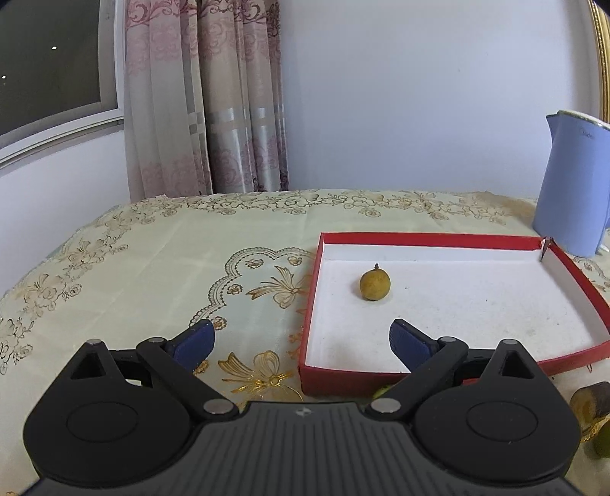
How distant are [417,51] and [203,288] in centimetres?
109.1

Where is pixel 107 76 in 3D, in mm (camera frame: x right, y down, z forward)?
(-630, -570, 621)

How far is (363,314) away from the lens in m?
0.25

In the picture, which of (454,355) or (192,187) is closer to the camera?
(454,355)

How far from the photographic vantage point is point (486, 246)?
0.30 metres

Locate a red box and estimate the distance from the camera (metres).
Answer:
(427, 238), 0.314 metres

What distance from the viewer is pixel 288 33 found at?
0.97 meters

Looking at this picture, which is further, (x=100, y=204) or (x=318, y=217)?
(x=100, y=204)

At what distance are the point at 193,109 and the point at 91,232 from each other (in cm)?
47.0

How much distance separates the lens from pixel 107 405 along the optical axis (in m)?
0.05

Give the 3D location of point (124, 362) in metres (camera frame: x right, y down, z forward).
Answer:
(-0.062, 0.037, 0.079)

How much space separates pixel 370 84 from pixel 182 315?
1.08 meters

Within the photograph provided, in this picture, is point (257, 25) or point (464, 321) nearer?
point (464, 321)

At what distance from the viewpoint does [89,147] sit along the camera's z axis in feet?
2.13

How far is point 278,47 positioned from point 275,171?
58.2 centimetres

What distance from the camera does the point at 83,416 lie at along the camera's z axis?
0.05 meters

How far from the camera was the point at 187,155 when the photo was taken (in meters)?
0.75

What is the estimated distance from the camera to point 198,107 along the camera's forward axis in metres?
0.72
